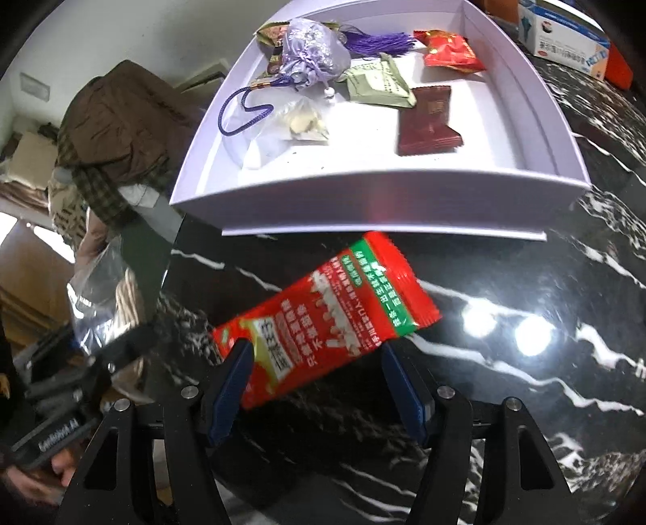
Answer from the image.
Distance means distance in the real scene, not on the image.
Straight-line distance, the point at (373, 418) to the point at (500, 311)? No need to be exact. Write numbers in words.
nine centimetres

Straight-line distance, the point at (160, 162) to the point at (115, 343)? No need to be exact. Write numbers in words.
seventy-one centimetres

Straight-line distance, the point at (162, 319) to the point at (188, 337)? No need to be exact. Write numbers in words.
five centimetres

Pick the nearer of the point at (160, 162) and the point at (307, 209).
the point at (307, 209)

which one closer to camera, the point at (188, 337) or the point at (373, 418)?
the point at (373, 418)

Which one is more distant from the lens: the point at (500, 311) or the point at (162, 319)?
the point at (162, 319)

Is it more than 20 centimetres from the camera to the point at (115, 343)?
no

